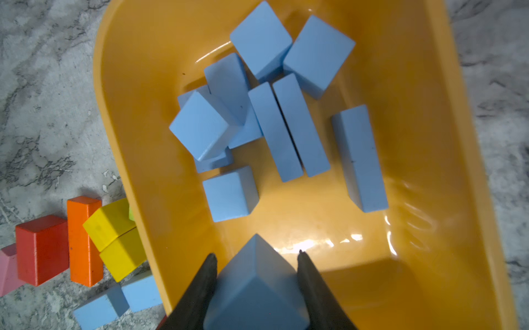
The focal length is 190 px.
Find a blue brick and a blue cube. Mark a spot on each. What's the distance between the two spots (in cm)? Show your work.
Blue brick: at (261, 95), depth: about 11.9 cm
Blue cube: at (261, 39), depth: about 11.4 cm
Offset across the image: about 3.1 cm
Depth offset = 11.9 - 11.4 = 0.5 cm
Distance = sqrt(offset across the image^2 + depth offset^2) = sqrt(3.1^2 + 0.5^2) = 3.1 cm
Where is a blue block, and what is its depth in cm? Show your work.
Position in the image: (322, 47)
Opposite edges: (294, 43), (337, 72)
Size in pixels = sqrt((337 - 294)^2 + (72 - 43)^2) = 52 px
True size: about 3.0 cm
Depth = focal length * true size / size in pixels = 190 * 3.0 / 52 = 11.0 cm
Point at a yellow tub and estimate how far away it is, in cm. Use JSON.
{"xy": [410, 266], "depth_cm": 13.4}
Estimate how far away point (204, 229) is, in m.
0.15
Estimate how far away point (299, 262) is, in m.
0.09
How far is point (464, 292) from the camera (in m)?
0.09
